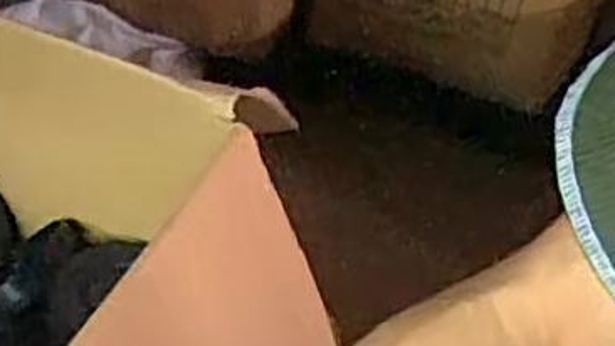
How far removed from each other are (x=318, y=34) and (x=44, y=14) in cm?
55.1

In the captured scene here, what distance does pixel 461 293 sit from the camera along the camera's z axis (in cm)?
36.4

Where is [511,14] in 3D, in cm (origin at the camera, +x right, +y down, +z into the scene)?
(34.4, -27.0, 178.8)

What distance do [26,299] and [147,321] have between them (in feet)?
0.820

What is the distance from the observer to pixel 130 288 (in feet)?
2.051

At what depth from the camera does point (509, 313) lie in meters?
0.340

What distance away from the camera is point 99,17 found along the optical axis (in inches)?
75.91

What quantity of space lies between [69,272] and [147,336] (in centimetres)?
24.4

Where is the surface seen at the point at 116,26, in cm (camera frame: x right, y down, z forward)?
(-37.0, -28.6, 194.9)

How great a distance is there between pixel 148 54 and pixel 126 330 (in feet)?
4.580

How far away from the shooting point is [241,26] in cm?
212.2

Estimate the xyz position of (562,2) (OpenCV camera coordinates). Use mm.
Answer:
(413, -279, 1732)

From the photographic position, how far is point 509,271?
36.1 centimetres

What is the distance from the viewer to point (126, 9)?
2.097 m

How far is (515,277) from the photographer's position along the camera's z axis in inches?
13.87

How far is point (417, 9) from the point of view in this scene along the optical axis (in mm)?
1768
